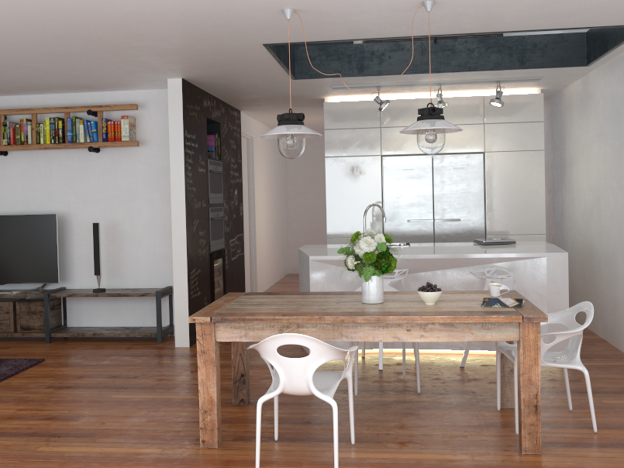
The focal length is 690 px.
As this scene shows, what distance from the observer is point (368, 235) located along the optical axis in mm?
4119

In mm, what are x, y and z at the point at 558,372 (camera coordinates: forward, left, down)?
(5252, -1868, 1048)

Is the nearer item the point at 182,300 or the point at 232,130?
the point at 182,300

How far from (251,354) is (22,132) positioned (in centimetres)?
330

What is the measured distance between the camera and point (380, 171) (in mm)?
7664

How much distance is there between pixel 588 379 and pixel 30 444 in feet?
10.5

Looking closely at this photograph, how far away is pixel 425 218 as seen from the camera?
7.65 m

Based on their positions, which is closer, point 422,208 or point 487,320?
point 487,320

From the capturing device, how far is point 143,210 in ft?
23.0

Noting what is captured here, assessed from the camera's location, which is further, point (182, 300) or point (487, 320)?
point (182, 300)

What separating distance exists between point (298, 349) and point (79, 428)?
7.96 feet

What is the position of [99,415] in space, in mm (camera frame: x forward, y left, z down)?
(4456, 1367, 1169)

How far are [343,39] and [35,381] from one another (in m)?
3.50

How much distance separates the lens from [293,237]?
12.5 m

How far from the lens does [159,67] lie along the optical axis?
228 inches

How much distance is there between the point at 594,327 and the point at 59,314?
535cm

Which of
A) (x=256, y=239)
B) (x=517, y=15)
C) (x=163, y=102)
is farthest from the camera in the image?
(x=256, y=239)

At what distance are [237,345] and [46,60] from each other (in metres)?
2.78

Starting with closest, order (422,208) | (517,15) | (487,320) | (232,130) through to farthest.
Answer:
(487,320) → (517,15) → (422,208) → (232,130)

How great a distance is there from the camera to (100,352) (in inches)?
248

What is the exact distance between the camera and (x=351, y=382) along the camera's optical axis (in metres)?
3.80

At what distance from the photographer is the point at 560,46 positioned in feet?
20.3

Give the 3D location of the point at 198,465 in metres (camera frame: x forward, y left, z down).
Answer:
(3.59, 0.59, 1.19)
